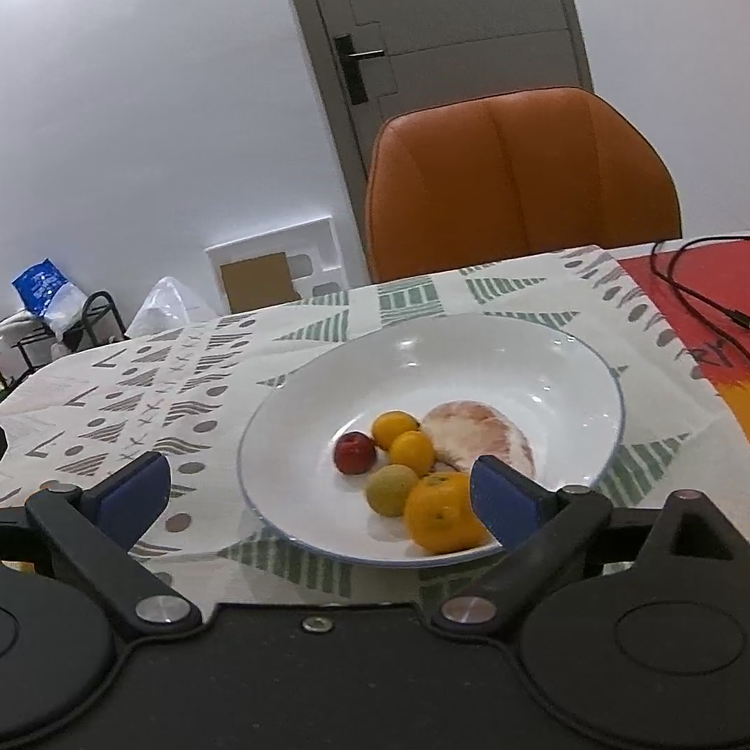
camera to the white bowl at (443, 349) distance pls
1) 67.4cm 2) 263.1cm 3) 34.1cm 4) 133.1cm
3

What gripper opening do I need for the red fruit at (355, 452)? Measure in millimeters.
25mm

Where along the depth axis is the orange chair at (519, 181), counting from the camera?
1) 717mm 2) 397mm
1

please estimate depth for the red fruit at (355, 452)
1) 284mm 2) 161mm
1

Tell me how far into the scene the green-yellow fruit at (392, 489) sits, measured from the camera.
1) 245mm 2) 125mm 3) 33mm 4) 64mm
1

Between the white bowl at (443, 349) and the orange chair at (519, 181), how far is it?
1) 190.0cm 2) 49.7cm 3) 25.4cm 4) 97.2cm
2

